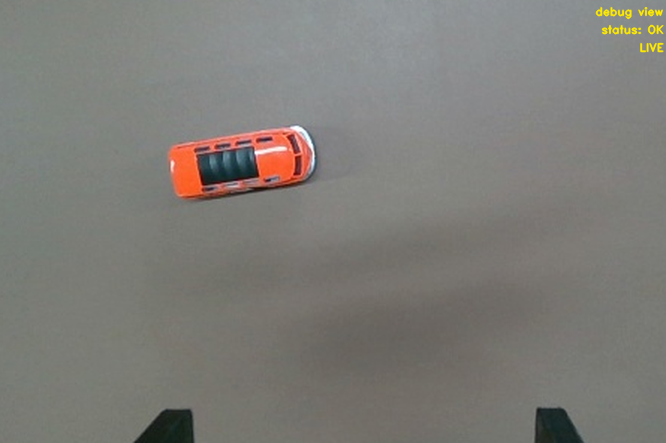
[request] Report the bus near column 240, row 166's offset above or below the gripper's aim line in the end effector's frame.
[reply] up by 0.061 m
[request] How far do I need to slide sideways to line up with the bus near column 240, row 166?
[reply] left by 0.130 m
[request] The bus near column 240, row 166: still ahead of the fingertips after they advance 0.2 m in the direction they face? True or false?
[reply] true
